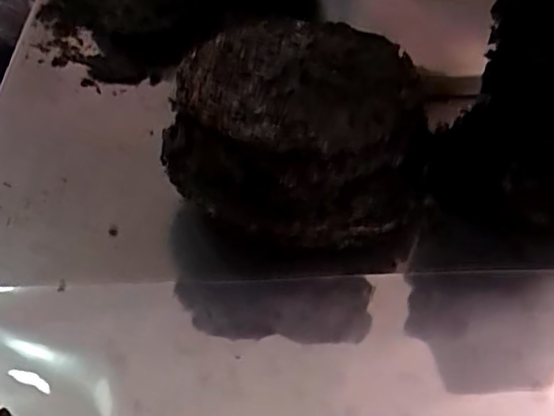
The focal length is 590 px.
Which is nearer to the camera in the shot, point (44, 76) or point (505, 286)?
point (505, 286)

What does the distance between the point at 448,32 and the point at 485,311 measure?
15.90 inches

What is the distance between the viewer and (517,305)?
0.494 metres

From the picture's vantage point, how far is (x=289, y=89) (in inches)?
18.87

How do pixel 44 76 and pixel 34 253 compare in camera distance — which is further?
pixel 44 76

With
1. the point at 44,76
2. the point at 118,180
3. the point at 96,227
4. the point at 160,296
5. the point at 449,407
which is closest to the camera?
the point at 449,407

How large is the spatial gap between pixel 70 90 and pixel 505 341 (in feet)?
1.791

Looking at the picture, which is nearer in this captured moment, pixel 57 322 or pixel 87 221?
pixel 57 322

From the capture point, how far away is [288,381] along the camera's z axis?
16.73 inches

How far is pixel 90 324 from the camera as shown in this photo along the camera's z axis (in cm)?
44.1

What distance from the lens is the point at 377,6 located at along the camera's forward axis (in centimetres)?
69.5

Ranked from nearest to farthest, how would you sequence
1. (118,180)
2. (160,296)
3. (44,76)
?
1. (160,296)
2. (118,180)
3. (44,76)

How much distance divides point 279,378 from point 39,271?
217 mm

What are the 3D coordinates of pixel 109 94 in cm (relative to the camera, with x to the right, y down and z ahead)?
(-19.6, -13.3, 69.6)

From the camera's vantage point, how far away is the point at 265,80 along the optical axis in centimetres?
50.0

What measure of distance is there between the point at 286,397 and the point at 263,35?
322 mm

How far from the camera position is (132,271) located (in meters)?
0.496

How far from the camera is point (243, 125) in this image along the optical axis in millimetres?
447

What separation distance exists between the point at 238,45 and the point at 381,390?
0.328 m

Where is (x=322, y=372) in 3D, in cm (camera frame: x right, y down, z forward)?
(3.3, 12.1, 43.6)

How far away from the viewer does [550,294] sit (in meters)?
0.509

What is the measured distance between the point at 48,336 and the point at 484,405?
32.1 centimetres

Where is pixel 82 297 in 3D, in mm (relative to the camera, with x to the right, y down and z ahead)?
(-154, 70, 466)
